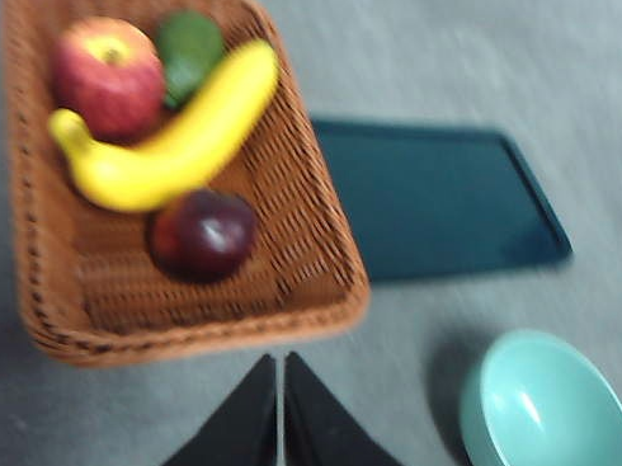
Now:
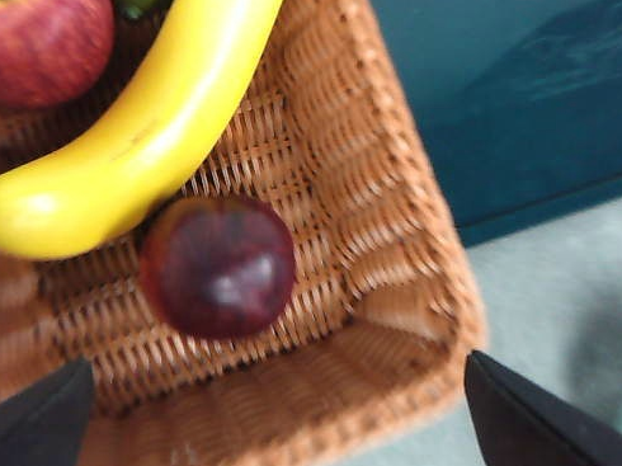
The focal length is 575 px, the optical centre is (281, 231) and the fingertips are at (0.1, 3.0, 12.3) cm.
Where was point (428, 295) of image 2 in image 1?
[334, 270]
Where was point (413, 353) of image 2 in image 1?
[322, 302]
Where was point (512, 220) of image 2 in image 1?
[388, 283]
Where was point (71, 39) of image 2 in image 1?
[142, 94]
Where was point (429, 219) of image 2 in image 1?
[337, 224]
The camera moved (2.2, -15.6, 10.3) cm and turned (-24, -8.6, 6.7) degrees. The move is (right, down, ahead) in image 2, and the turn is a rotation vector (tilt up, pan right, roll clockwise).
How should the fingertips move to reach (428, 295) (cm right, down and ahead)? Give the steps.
In image 1: (334, 270)
Lens distortion: small
With the camera's turn undone = (334, 270) rotated by (24, 8.6, -6.7) degrees = (420, 5)
Parallax in y = 5 - 295 = -290 px
Pixels from centre = 5 - 231 = -226 px
Depth = (focal length × move down - pixels from centre × move ahead) / parallax = (575 × (-15.6) - (-226) × 10.3) / (-290) = (-8970 - (-2327.8)) / (-290) = -6642.2 / (-290) = 22.9 cm
Right of the camera = (x - centre x) × depth / focal length = (428 - 281) × 22.9 / 575 = 5.9 cm
Down from the camera = (y - centre y) × depth / focal length = (295 - 231) × 22.9 / 575 = 2.5 cm
From the fingertips = (right, down, depth) - fingertips = (5.9, 2.5, 22.9) - (0.1, 3.0, 12.3) = (5.8, -0.5, 10.6) cm
Between the fingers? no
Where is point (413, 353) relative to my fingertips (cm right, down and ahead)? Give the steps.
In image 1: (322, 302)
Lens distortion: small
With the camera's turn undone = (322, 302) rotated by (24, 8.6, -6.7) degrees = (409, 43)
Parallax in y = 43 - 353 = -310 px
Pixels from centre = 43 - 231 = -188 px
Depth = (focal length × move down - pixels from centre × move ahead) / parallax = (575 × (-15.6) - (-188) × 10.3) / (-310) = (-8970 - (-1936.4)) / (-310) = -7033.6 / (-310) = 22.7 cm
Right of the camera = (x - centre x) × depth / focal length = (413 - 281) × 22.7 / 575 = 5.2 cm
Down from the camera = (y - centre y) × depth / focal length = (353 - 231) × 22.7 / 575 = 4.8 cm
From the fingertips = (right, down, depth) - fingertips = (5.2, 4.8, 22.7) - (0.1, 3.0, 12.3) = (5.1, 1.8, 10.4) cm
Between the fingers? no
